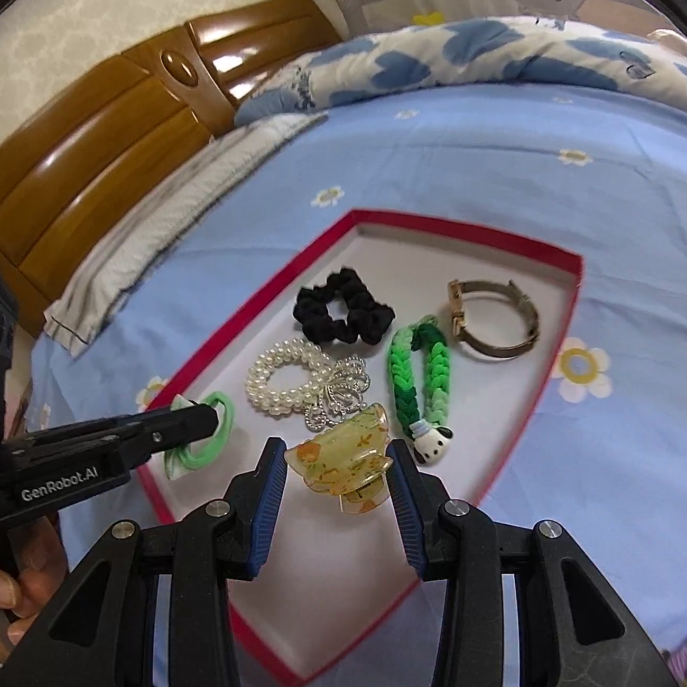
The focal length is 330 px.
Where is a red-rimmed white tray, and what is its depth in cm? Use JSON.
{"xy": [333, 576], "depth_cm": 13.5}
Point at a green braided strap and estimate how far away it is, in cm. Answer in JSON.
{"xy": [421, 335], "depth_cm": 19.0}
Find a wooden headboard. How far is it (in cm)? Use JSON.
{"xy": [99, 132], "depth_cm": 56.2}
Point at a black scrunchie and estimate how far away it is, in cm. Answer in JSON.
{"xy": [369, 318], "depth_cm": 20.2}
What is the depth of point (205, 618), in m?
0.04
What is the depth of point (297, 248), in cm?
32.2
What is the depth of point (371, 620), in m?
0.12
